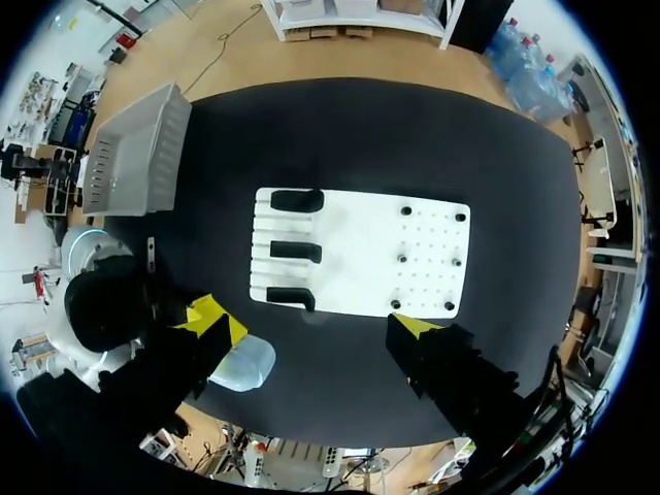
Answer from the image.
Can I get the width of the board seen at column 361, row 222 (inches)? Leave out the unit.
6.2
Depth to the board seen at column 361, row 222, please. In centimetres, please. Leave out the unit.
26.7
